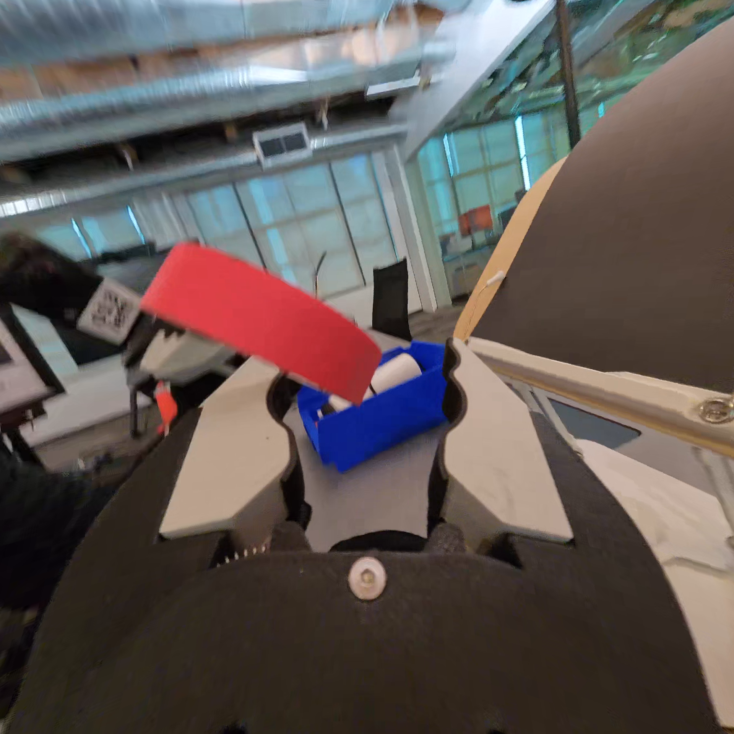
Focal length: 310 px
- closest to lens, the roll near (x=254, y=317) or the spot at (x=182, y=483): spot at (x=182, y=483)
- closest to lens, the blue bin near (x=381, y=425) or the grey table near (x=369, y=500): grey table
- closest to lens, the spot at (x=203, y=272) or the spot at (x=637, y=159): spot at (x=203, y=272)
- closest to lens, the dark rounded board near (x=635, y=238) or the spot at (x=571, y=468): spot at (x=571, y=468)
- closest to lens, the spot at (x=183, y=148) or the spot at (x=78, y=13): spot at (x=78, y=13)
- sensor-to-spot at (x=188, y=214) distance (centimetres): 454
